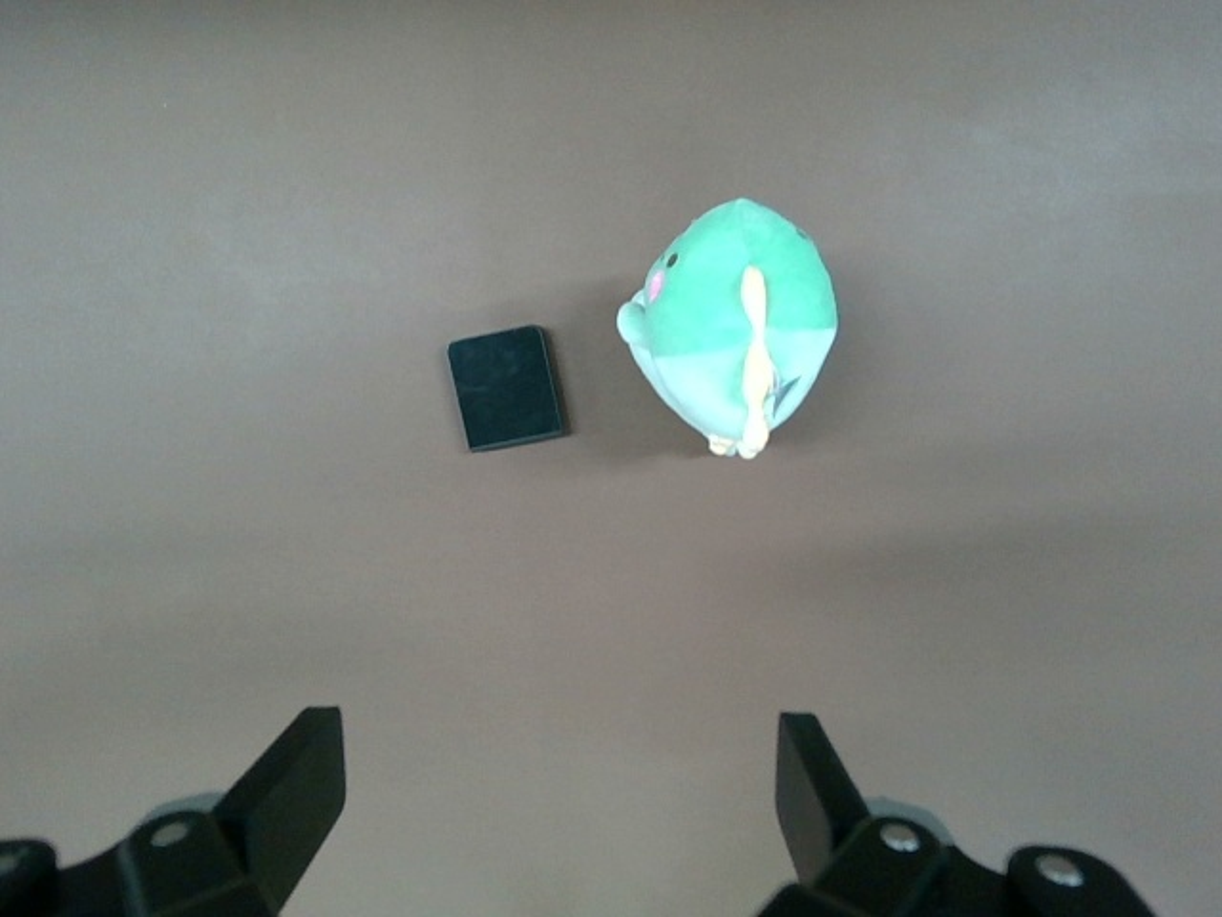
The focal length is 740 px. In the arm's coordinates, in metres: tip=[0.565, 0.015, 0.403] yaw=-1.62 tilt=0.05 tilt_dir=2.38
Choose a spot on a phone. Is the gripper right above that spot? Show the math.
Phone: at (506, 386)
Going straight down, the gripper lands at: (613, 459)
Gap right in the image: about -0.077 m
Gap up in the image: about 0.056 m
Image right, in the arm's axes = (cos(yaw), sin(yaw)) = (cos(-1.62), sin(-1.62)) = (-0.049, -0.999)
Image up, in the arm's axes = (-sin(yaw), cos(yaw)) = (0.999, -0.049)
Move = gap right * image right + gap up * image up = -0.077 * (-0.049, -0.999) + 0.056 * (0.999, -0.049) = (0.060, 0.074) m
Goal = tip + move = (0.565, 0.015) + (0.060, 0.074) = (0.625, 0.089) m
Length of the move = sqrt(0.060^2 + 0.074^2) = 0.095 m
Lined up (within 0.02 m)? 0.095 >= 0.02, so no
